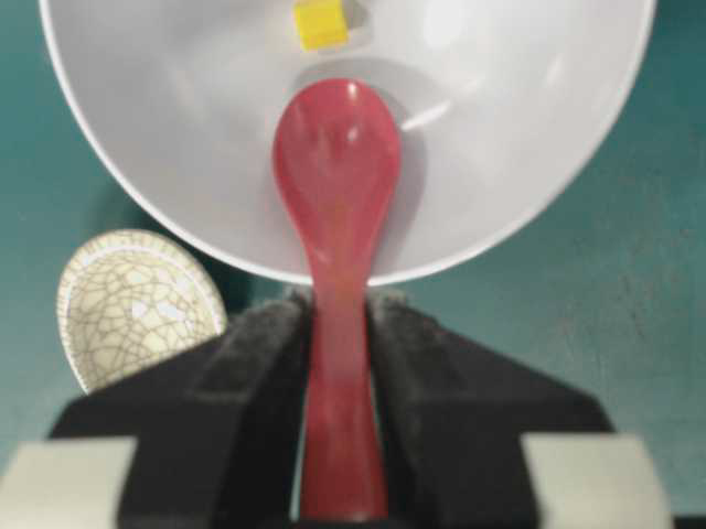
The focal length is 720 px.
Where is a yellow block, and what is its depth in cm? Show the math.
Position in the image: (321, 22)
Edges: (296, 26), (345, 18)
Size in the image = √((345 - 296)² + (26 - 18)²) = 50 px
Actual size ≈ 1.5 cm
Distance = focal length × actual size / size in the image = 720 × 1.5 / 50 = 21.6 cm
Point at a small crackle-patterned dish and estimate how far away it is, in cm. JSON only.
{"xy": [132, 304], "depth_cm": 26.2}
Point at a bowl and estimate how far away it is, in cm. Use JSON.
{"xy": [531, 165], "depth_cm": 19.2}
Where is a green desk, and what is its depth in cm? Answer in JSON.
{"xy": [618, 299], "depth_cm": 24.8}
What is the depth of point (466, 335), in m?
0.260
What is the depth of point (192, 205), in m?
0.202
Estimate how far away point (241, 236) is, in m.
0.204
